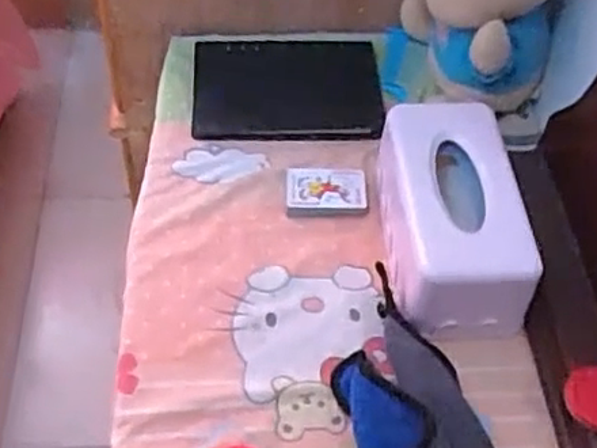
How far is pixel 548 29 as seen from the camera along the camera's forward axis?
3.076 feet

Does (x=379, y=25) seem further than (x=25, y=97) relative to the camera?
No

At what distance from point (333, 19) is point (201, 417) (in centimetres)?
58.3

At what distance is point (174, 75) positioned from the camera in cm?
101.4

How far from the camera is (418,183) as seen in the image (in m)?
0.853

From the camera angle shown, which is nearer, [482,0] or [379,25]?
[482,0]

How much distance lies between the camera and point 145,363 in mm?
782

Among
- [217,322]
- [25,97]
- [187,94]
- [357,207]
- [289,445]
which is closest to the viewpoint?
[289,445]

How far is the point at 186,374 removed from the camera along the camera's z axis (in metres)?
0.785

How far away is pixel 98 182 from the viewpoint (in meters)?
1.798

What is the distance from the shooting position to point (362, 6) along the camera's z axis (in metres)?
1.077

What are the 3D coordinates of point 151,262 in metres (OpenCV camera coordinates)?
(-0.159, 0.042, 0.869)

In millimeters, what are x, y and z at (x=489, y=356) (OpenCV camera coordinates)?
(189, 132, 813)

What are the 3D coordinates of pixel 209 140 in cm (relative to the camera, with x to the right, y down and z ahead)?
(-10.8, -10.2, 98.4)

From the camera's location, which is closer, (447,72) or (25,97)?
(447,72)

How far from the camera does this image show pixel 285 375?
2.594ft

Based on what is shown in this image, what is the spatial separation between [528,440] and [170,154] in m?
0.502

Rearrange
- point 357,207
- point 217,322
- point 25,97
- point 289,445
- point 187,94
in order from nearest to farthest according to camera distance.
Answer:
point 289,445 → point 217,322 → point 357,207 → point 187,94 → point 25,97

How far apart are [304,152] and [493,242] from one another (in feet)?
0.920

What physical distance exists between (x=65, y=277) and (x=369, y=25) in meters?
1.044

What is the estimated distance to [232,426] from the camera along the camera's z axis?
2.459 ft

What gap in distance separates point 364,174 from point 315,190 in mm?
59

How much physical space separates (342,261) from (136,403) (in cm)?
26.6
